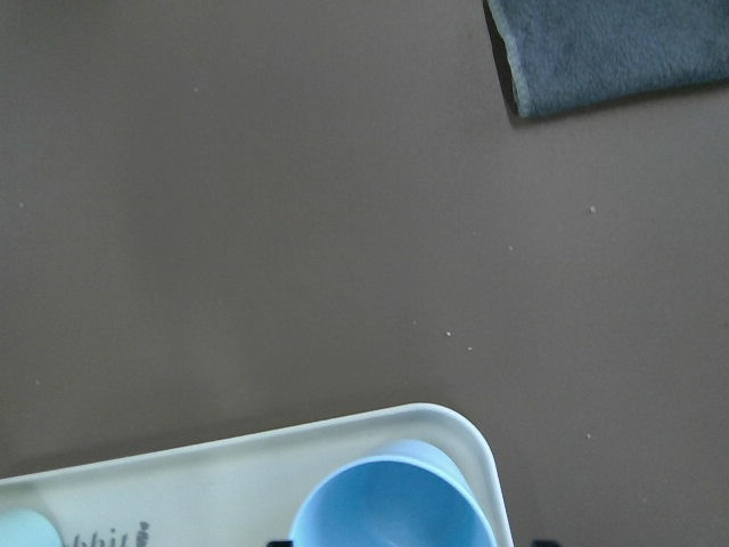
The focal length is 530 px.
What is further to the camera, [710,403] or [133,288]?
[133,288]

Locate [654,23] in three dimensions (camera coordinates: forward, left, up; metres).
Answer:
(0.260, -0.143, 0.123)

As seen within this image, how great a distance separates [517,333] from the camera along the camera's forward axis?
0.872 feet

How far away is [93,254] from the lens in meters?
0.310

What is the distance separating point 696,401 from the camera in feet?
0.816

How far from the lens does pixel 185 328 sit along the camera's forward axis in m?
0.296

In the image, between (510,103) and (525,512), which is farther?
(510,103)

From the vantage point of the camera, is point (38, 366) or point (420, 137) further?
point (38, 366)

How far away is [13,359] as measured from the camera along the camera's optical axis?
12.30 inches

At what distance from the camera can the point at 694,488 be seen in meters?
0.245

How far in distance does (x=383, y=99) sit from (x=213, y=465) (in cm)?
21.9

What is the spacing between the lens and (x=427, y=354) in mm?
272

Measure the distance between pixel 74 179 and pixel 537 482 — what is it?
310mm

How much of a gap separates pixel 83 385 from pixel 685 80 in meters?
0.359

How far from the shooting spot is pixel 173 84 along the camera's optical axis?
1.025 ft

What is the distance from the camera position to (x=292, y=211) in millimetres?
292

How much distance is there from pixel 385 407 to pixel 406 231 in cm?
9.2

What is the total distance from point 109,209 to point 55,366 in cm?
9.7

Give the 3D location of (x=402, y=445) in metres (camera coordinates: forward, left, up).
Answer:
(0.245, -0.017, -0.080)

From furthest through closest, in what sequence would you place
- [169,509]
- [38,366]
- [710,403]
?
[38,366] > [169,509] > [710,403]

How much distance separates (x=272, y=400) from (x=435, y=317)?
0.322 feet

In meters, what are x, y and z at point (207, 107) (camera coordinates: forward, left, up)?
(0.307, 0.092, 0.096)

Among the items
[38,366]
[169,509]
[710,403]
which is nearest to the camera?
[710,403]
